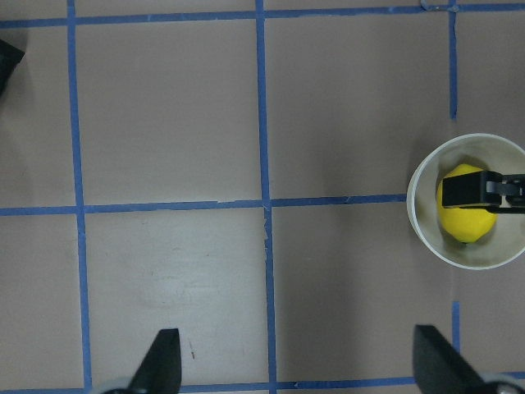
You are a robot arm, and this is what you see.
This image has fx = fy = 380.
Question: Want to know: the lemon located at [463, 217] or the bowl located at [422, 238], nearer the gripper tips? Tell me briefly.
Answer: Pretty sure it's the bowl.

